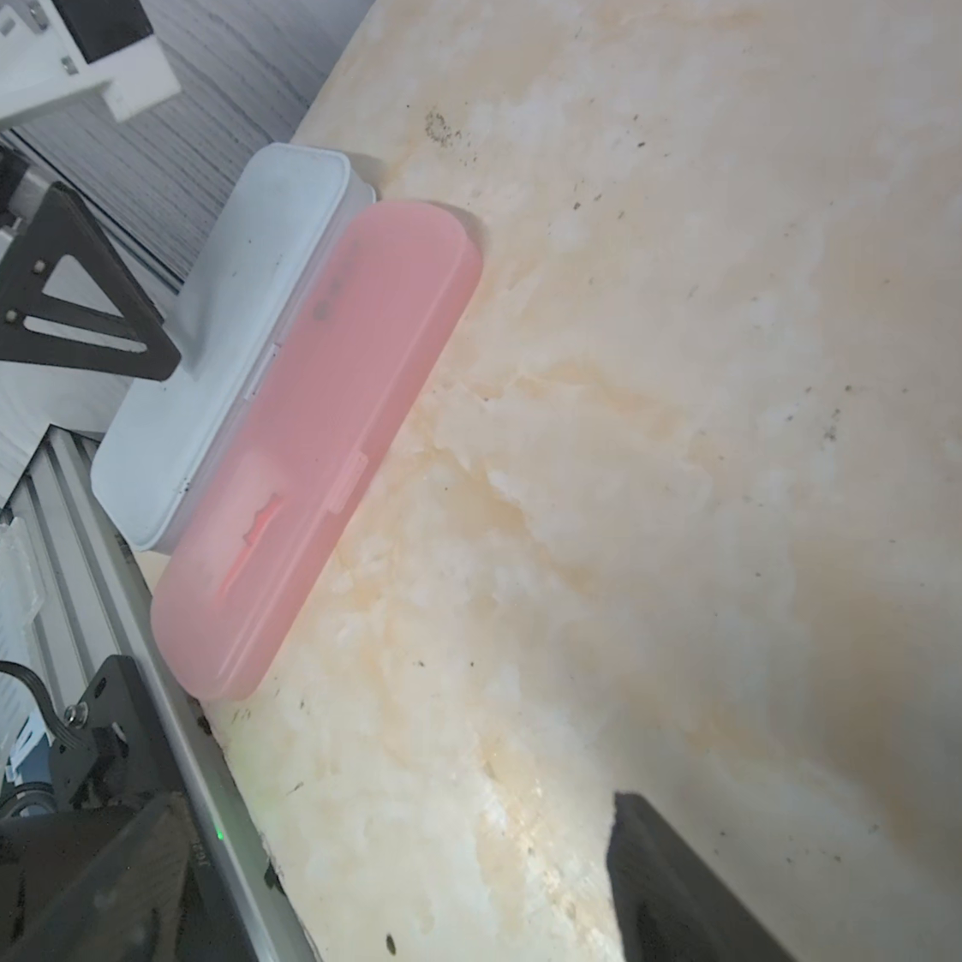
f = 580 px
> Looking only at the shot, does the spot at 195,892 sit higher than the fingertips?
no
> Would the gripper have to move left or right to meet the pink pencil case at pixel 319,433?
left
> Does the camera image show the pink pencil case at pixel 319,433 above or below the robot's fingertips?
above
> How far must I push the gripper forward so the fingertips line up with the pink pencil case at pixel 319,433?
approximately 15.4 cm
